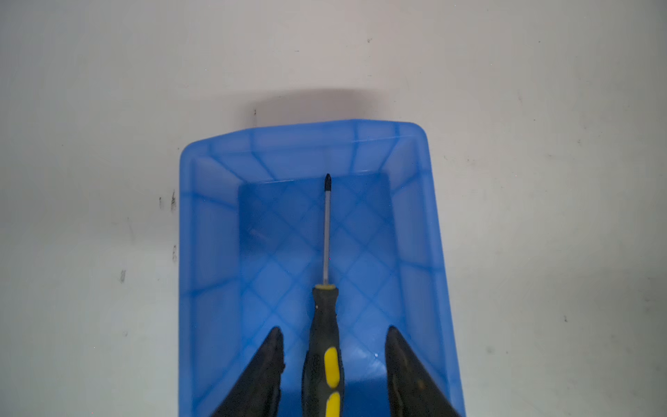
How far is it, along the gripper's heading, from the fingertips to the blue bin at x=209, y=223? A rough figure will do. 6cm from the fingertips.
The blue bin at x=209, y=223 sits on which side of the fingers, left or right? Left, I think.
